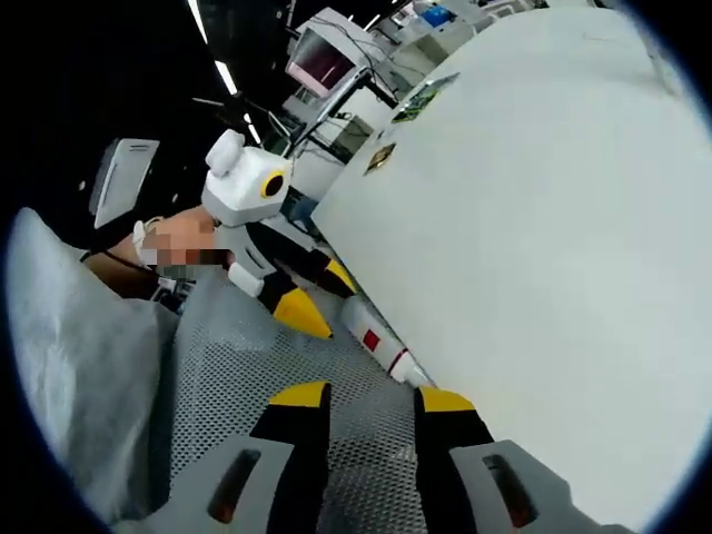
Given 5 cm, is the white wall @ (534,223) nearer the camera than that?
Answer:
nope
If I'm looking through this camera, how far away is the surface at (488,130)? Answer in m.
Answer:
0.187 m
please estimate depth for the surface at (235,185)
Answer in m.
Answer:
0.156 m
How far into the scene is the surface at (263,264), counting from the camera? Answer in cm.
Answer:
17.9 cm
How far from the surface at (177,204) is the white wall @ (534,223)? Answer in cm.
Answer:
531.4 cm
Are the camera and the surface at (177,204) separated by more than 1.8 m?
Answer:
yep
